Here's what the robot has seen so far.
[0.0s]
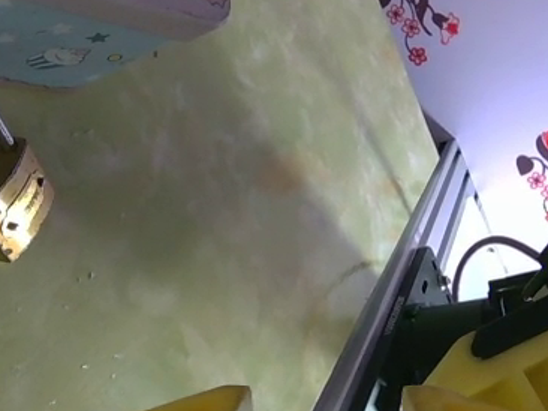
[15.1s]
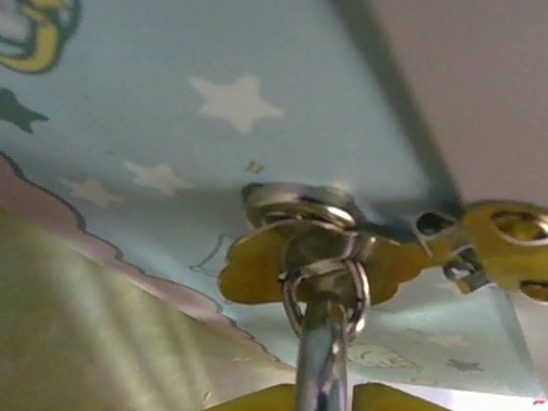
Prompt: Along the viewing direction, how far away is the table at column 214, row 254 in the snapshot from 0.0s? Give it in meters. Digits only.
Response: 0.280

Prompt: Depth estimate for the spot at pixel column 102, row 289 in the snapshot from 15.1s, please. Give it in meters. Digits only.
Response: 0.092

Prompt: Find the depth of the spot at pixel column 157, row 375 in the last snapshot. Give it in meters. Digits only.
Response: 0.102

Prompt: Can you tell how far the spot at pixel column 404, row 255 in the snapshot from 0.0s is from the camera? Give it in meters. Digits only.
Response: 0.464

